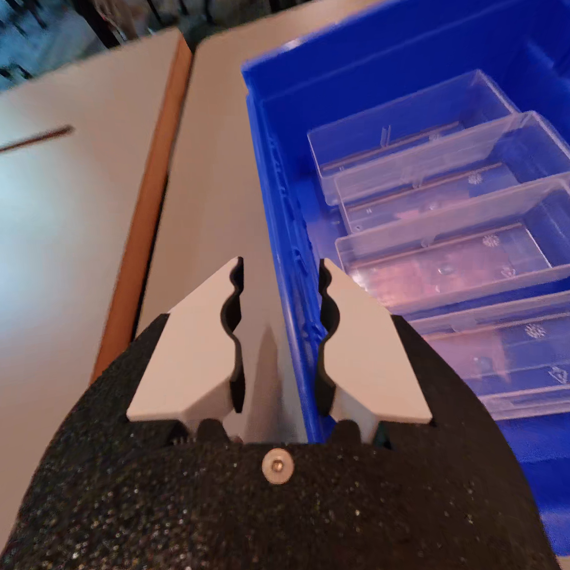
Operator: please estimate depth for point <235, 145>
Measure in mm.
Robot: 312mm
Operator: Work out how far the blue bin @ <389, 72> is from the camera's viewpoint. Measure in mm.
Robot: 203mm
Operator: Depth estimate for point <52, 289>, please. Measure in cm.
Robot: 26.8cm
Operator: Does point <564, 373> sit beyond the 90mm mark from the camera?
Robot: yes
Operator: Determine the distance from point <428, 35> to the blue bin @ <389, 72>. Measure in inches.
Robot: 1.1in
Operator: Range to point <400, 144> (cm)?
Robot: 24.9cm
